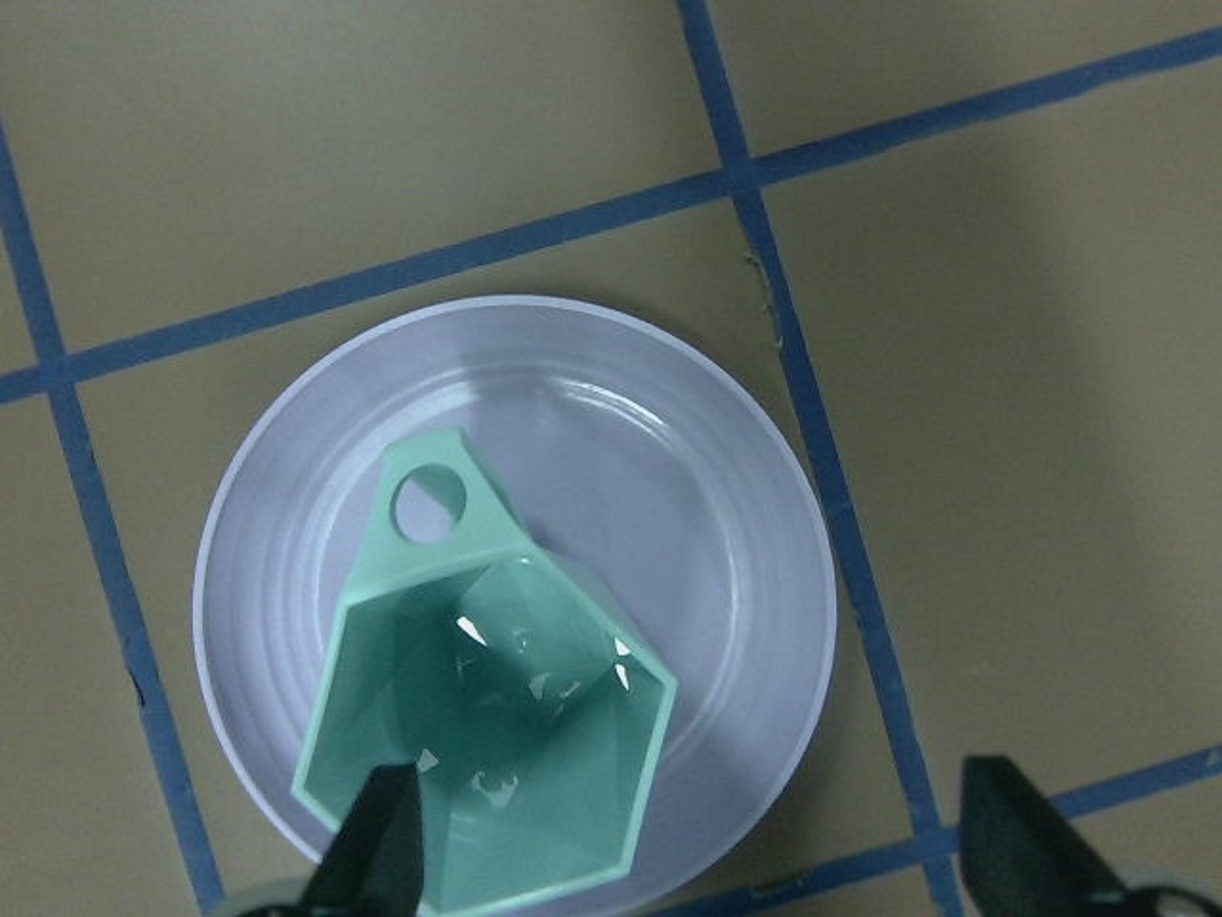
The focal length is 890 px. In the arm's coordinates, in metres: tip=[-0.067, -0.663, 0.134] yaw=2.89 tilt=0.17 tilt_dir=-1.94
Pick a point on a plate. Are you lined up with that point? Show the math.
Plate: pixel (638, 463)
Spot straight below the gripper: (670, 728)
Error right in the picture ≈ -0.002 m
Error up in the picture ≈ 0.065 m
Picture right, in the arm's axes = (cos(yaw), sin(yaw)) = (cos(2.89), sin(2.89)) = (-0.969, 0.249)
Picture up, in the arm's axes = (-sin(yaw), cos(yaw)) = (-0.249, -0.969)
Move = error right * picture right + error up * picture up = -0.002 * (-0.969, 0.249) + 0.065 * (-0.249, -0.969) = (-0.014, -0.063) m
New position = tip + move = (-0.067, -0.663) + (-0.014, -0.063) = (-0.081, -0.726) m
Length of the move = sqrt((-0.014)^2 + (-0.063)^2) = 0.065 m
Lined up (within 0.02 m)? 0.065 >= 0.02, so no
